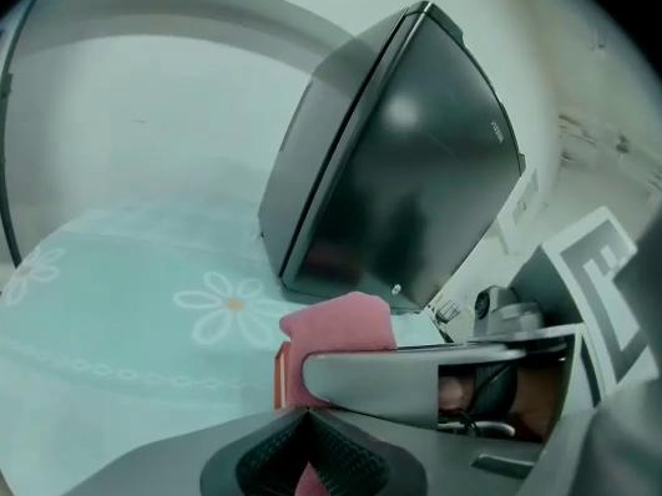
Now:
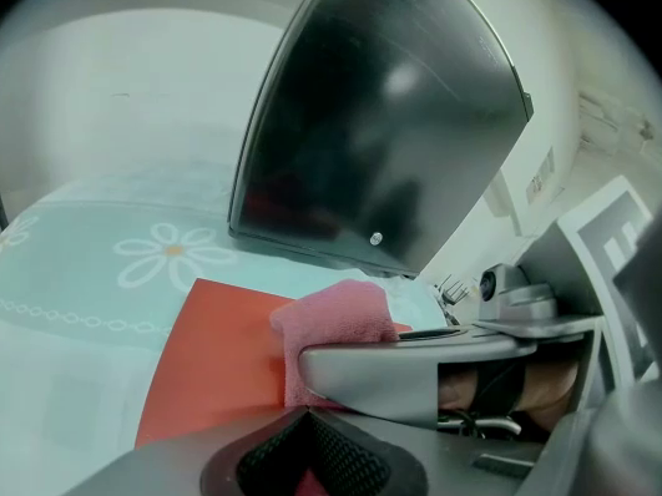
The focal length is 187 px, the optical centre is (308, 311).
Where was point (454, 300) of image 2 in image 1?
[447, 319]
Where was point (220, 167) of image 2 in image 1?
[238, 204]
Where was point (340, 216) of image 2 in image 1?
[373, 275]
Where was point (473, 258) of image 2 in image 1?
[464, 279]
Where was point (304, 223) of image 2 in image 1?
[346, 282]
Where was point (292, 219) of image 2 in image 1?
[337, 280]
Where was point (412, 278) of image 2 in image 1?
[417, 313]
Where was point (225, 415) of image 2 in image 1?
hidden
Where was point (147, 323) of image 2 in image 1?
[239, 380]
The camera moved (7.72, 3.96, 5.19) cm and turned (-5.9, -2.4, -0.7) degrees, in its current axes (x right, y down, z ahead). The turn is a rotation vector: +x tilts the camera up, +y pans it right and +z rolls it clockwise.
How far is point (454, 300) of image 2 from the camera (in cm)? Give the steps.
Same point in image 1: (447, 319)
Lens distortion: too large to triangulate
Depth by eye ≈ 156.6 cm
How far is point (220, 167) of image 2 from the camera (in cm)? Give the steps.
Same point in image 1: (238, 204)
Lens distortion: too large to triangulate
Depth by eye ≈ 49.3 cm
